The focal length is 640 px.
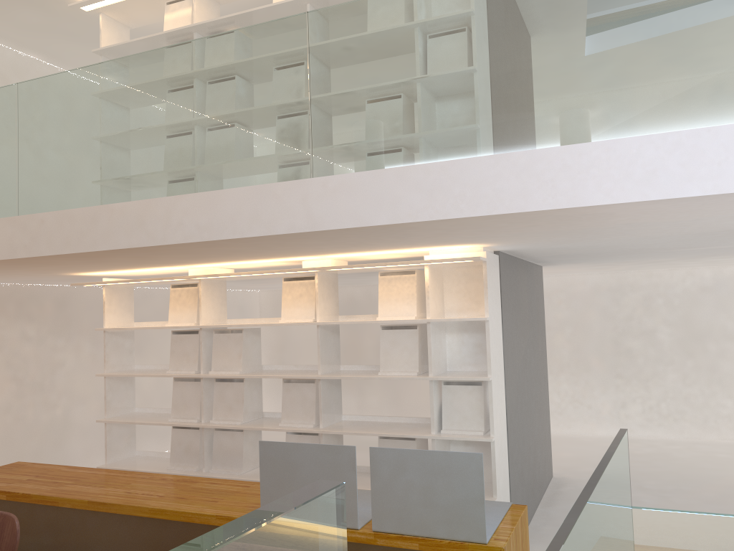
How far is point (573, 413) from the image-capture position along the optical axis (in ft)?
23.9

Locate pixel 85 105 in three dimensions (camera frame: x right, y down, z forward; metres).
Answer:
(-1.46, -0.88, 3.30)

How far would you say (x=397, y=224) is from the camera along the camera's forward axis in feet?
8.19

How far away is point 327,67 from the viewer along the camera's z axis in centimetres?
275

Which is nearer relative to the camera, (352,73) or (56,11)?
(352,73)

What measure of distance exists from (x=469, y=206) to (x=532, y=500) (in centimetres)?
291

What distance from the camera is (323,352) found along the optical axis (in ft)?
13.2

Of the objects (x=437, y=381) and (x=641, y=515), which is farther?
(x=437, y=381)

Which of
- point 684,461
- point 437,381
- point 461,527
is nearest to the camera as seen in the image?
point 461,527

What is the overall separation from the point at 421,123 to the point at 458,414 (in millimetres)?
1799

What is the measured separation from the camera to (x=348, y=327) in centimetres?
843

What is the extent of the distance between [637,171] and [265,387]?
739cm

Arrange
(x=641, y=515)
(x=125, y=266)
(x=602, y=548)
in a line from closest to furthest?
(x=602, y=548)
(x=641, y=515)
(x=125, y=266)

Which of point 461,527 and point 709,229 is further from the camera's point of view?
point 709,229

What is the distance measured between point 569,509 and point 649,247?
1987 millimetres

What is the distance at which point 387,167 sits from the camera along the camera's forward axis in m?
2.62

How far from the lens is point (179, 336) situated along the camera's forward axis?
4474 millimetres

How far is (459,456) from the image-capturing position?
7.88ft

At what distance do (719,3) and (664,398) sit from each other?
5633 mm

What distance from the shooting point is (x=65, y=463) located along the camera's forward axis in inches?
230

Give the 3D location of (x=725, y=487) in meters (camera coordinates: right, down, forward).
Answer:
(2.82, 1.67, 5.01)

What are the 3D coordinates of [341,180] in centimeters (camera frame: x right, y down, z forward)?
(-10, -39, 258)

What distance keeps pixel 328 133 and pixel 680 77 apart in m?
1.36
